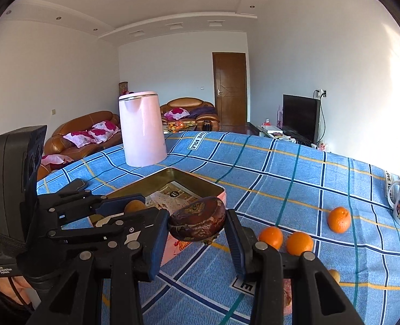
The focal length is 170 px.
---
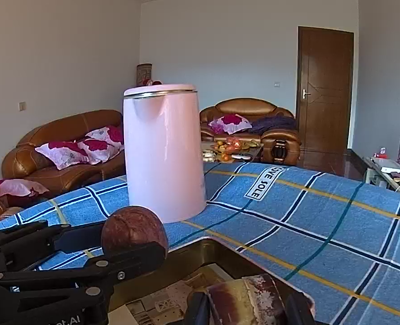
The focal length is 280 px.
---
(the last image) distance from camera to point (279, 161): 325 centimetres
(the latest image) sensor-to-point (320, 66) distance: 389 centimetres
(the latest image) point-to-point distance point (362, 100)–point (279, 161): 171 centimetres
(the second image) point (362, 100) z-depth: 350 centimetres
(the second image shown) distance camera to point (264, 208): 43 centimetres
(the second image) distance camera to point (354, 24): 354 centimetres
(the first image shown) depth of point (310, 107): 130 centimetres
